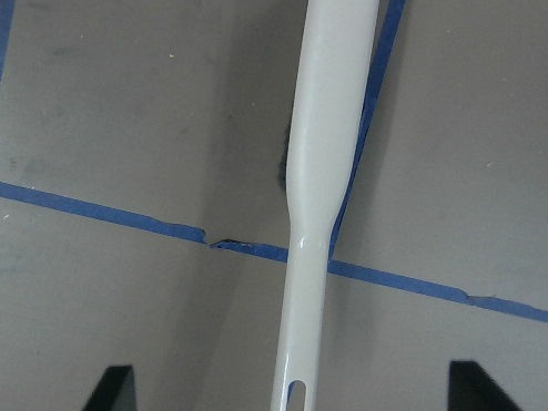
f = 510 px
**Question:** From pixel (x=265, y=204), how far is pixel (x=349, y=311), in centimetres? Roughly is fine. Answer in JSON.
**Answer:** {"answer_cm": 10}

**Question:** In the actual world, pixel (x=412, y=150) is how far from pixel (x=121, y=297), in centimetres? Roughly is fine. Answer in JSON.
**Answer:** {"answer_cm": 22}

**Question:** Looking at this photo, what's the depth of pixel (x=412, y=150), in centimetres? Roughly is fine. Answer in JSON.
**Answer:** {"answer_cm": 35}

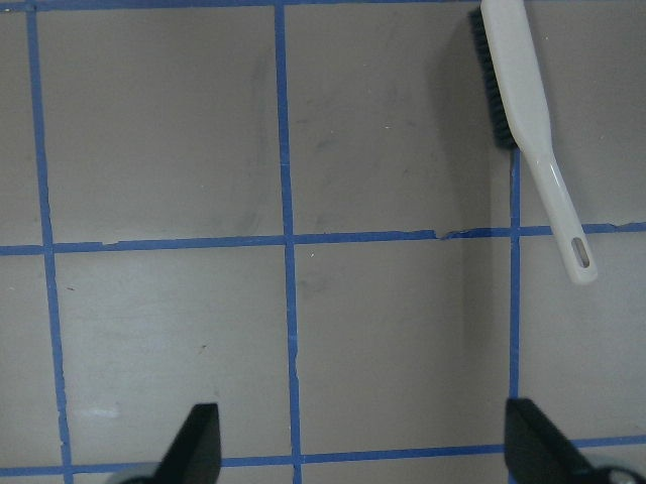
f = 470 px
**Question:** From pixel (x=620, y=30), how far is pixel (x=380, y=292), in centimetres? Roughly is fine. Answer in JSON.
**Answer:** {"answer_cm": 37}

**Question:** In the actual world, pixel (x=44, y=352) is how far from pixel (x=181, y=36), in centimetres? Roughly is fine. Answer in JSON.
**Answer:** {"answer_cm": 35}

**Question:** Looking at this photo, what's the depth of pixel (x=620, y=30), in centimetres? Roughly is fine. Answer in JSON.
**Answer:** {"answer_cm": 48}

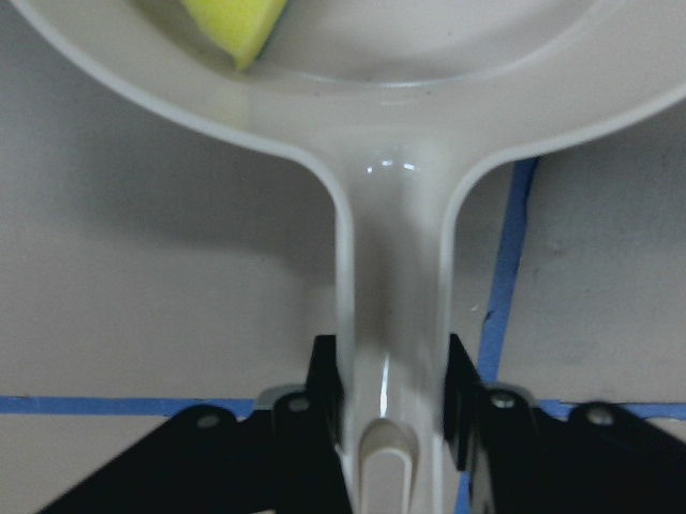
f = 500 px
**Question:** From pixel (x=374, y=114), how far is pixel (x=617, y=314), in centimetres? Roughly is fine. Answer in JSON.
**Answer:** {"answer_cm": 14}

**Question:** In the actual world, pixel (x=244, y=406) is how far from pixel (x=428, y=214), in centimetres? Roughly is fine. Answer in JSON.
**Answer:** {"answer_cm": 12}

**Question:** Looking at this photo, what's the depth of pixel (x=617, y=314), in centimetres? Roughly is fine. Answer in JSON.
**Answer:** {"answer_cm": 21}

